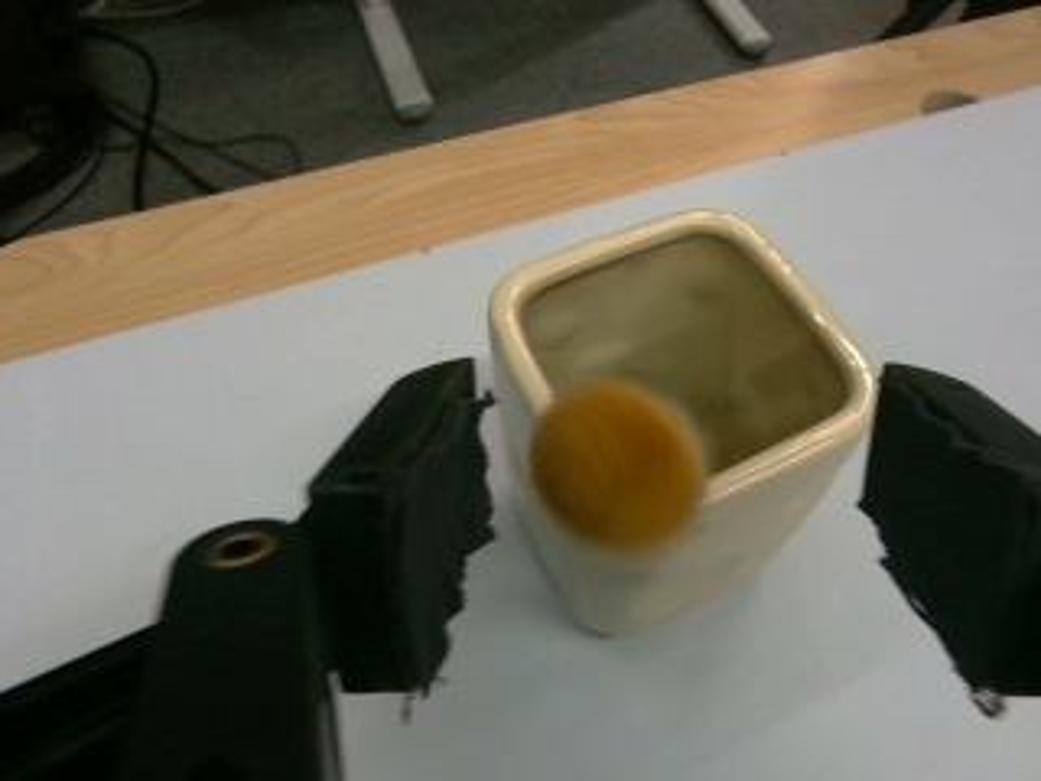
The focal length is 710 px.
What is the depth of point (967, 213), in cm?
36.3
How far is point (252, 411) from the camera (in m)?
0.275
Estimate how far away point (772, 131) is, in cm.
42.1
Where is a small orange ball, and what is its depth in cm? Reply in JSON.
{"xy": [616, 457], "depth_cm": 10.9}
